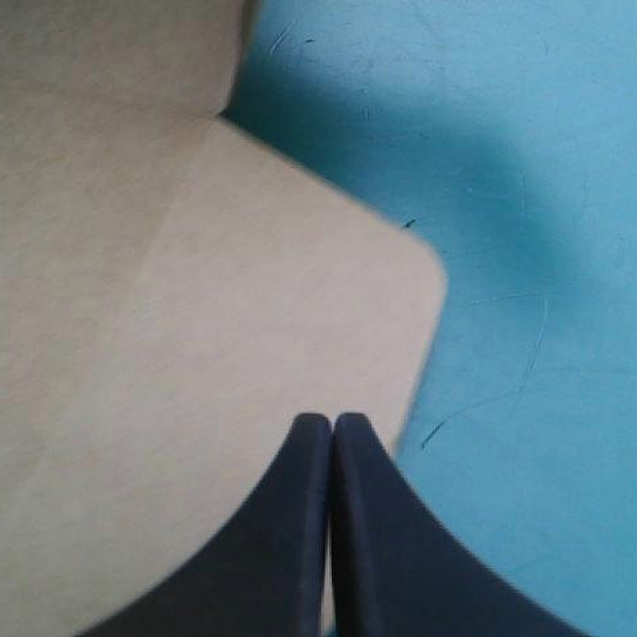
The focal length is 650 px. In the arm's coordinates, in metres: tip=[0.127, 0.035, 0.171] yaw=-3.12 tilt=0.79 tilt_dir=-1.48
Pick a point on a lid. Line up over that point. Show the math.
Lid: pixel (101, 333)
Spot straight below the gripper: (343, 512)
Error right in the picture ≈ -0.087 m
Error up in the picture ≈ 0.060 m
Picture right, in the arm's axes = (cos(yaw), sin(yaw)) = (cos(-3.12), sin(-3.12)) = (-1.000, -0.022)
Picture up, in the arm's axes = (-sin(yaw), cos(yaw)) = (0.022, -1.000)
Move = error right × picture right + error up × picture up = -0.087 × (-1.000, -0.022) + 0.060 × (0.022, -1.000) = (0.088, -0.058) m
New position = tip + move = (0.127, 0.035) + (0.088, -0.058) = (0.215, -0.023) m
Distance to move = √(0.088² + (-0.058)²) = 0.105 m
Lined up before the move (within 0.02 m)? 0.105 ≥ 0.02, so no
